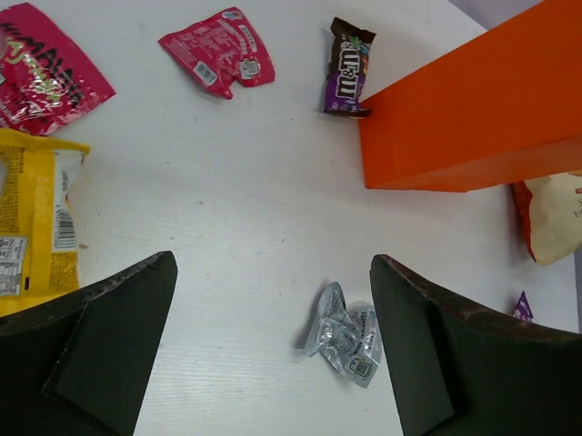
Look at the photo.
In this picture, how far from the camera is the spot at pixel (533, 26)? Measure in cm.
Approx. 27.9 cm.
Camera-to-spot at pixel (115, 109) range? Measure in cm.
Approx. 31.1 cm.
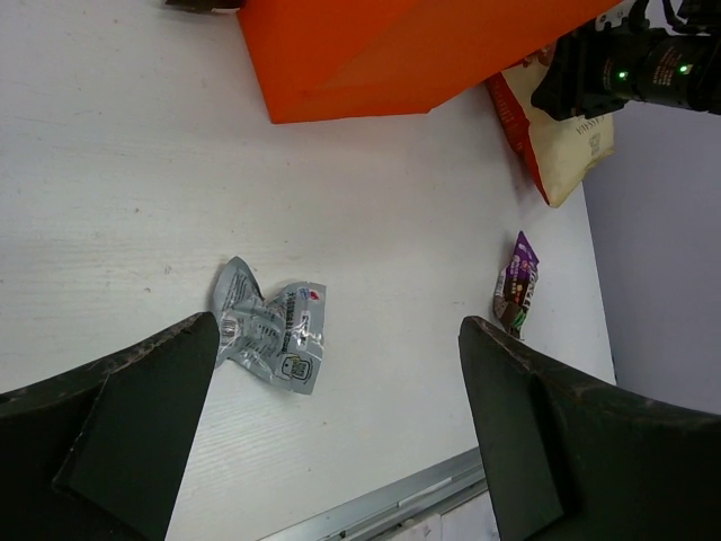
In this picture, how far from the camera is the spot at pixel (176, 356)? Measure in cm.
Approx. 11.7 cm.
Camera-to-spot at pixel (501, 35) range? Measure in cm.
Approx. 32.4 cm.
